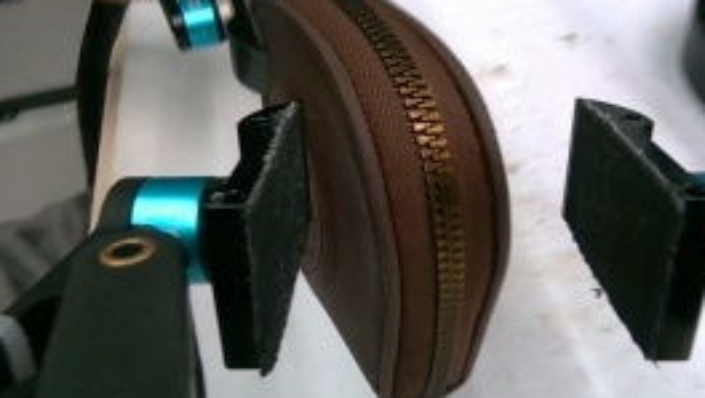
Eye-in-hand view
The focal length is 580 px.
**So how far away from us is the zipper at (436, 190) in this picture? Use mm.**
97 mm

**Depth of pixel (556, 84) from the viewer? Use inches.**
11.6 in

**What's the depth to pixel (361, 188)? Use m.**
0.100 m

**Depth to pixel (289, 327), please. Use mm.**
220 mm

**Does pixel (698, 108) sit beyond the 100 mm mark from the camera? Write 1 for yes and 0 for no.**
1

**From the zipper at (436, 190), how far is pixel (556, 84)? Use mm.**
226 mm

